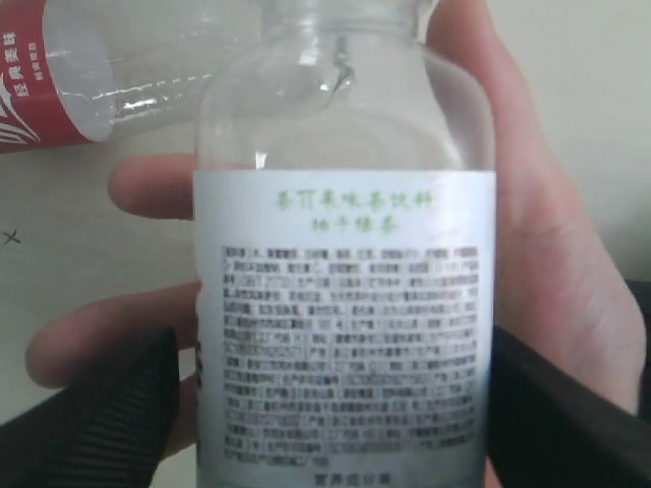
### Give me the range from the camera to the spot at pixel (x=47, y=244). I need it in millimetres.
255 millimetres

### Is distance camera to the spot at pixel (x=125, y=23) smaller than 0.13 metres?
no

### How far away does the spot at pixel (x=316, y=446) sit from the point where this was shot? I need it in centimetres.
8.0 centimetres

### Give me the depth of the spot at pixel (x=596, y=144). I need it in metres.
0.249 metres

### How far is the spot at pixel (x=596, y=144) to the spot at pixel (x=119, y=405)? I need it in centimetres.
24.4 centimetres

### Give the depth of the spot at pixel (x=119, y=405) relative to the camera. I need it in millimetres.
88 millimetres

